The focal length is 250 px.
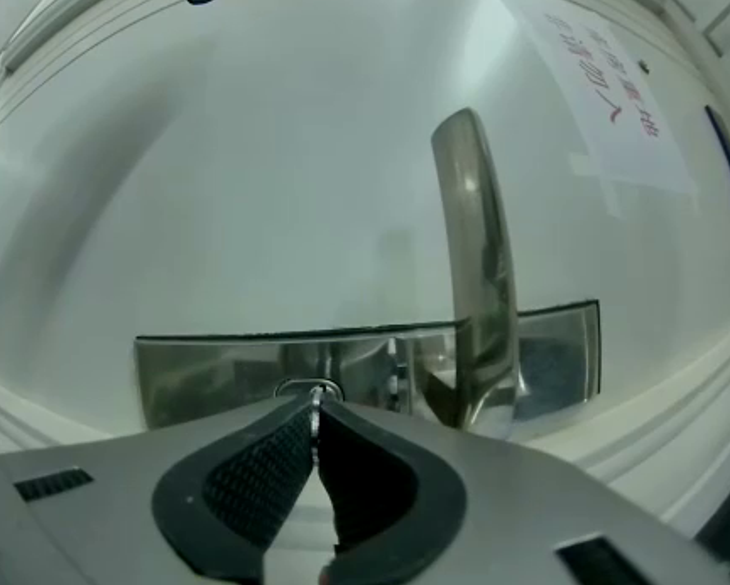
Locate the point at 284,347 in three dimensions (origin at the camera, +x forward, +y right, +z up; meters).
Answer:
(0.144, -0.047, -0.033)

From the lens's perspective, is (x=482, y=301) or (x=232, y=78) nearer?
(x=482, y=301)

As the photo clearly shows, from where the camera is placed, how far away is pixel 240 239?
0.151m

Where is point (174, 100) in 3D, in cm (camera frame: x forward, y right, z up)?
(15.4, -16.6, 17.3)

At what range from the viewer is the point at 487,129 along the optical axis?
0.167 m

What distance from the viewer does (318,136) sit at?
0.159 meters

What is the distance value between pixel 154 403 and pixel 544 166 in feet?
1.099

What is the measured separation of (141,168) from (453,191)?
0.234m

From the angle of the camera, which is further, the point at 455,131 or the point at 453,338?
the point at 453,338

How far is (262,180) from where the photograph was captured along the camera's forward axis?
0.155 metres

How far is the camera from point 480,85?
0.170 metres

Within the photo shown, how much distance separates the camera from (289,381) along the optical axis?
0.140 m

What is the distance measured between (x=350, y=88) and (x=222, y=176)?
0.120 metres

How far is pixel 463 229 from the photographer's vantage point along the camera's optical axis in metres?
0.092

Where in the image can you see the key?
[310,391]

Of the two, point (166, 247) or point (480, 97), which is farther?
point (480, 97)

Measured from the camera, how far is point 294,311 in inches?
5.91

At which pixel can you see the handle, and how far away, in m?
(473, 252), 0.090 m

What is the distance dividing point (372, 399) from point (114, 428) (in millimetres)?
205
